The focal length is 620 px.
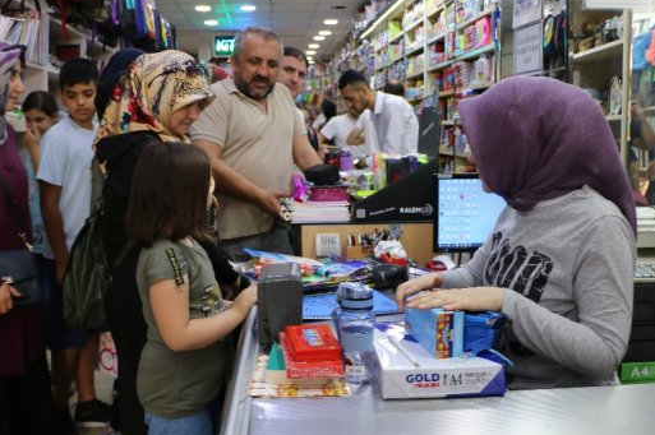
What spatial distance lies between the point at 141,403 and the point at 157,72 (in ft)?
3.35

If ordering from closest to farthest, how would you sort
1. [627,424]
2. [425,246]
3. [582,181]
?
[627,424] < [582,181] < [425,246]

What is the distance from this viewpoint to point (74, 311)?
2049mm

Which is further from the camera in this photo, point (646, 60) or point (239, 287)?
point (646, 60)

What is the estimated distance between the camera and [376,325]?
4.86 ft

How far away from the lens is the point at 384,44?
924 centimetres

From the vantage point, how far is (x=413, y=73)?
7.62 meters

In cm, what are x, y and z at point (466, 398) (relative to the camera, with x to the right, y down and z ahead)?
(25, 32, 112)

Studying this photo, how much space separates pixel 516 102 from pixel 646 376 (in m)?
1.39

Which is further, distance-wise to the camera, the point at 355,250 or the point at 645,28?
the point at 645,28

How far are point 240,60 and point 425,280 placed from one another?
1.52 metres

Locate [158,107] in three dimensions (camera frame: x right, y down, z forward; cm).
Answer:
(-54, -35, 198)

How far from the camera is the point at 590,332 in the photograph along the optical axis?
4.01 ft

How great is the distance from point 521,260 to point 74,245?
1.40 metres

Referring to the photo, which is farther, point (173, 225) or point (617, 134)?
point (617, 134)

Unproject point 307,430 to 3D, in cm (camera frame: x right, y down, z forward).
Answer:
(-3, 34, 99)

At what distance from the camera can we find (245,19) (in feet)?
38.2

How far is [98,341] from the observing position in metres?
3.06

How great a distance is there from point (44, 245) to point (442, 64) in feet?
15.0

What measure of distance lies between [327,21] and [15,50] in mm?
10265

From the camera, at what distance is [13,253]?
7.02 feet

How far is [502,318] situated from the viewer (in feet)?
3.93

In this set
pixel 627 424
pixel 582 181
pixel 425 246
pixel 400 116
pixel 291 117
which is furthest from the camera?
pixel 400 116
